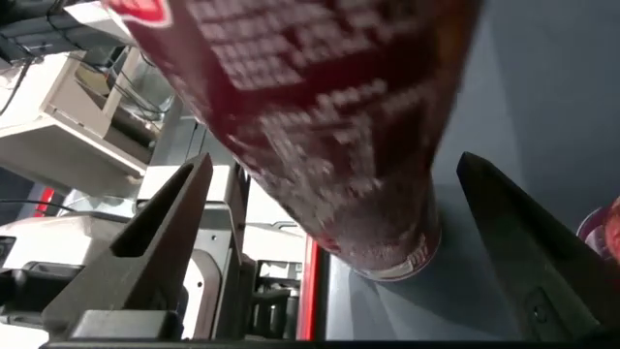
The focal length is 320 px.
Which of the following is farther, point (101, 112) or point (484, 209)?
point (101, 112)

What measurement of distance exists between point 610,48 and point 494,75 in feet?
0.220

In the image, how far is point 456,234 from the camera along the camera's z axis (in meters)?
0.188

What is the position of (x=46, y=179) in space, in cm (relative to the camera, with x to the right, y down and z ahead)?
(-98.0, 2.2, 117.6)

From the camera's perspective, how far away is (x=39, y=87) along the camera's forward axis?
0.896m

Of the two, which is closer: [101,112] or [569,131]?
[569,131]

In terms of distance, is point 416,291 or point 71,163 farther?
point 71,163

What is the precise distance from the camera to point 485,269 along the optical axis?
17.9 cm

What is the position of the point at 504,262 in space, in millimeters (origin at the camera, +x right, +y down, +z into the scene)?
(58, 26, 92)

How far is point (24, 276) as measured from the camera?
0.936 feet

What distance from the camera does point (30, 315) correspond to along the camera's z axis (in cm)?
29.1

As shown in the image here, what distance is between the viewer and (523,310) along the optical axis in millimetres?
84

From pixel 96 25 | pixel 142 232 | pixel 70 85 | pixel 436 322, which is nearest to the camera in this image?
pixel 142 232

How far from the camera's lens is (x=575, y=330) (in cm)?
6.7

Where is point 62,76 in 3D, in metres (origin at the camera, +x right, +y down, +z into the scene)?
(-0.707, -0.281, 0.905)

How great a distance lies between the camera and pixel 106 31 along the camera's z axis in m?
0.381

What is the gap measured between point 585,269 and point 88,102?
3.902 feet

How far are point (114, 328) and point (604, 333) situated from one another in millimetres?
97

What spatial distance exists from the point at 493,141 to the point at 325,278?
14.0 centimetres

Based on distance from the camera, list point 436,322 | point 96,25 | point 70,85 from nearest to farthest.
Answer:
point 436,322
point 96,25
point 70,85

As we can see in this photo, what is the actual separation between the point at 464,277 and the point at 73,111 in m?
1.101

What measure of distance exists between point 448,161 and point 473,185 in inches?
3.95

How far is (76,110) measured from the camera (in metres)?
0.929
